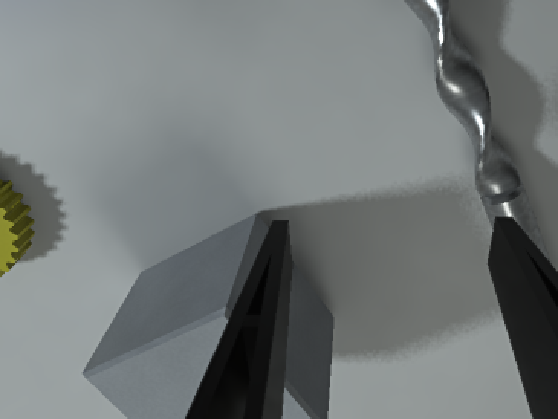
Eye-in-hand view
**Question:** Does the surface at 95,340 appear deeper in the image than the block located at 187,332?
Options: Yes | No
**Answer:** Yes

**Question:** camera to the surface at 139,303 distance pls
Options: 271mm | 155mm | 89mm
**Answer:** 155mm

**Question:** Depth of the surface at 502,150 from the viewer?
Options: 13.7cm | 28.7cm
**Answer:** 13.7cm

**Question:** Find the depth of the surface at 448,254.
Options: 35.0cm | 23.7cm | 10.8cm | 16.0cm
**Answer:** 16.0cm

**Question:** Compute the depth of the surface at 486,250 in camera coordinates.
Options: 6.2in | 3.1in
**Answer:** 6.2in

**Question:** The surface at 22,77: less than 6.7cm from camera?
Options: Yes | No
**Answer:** No

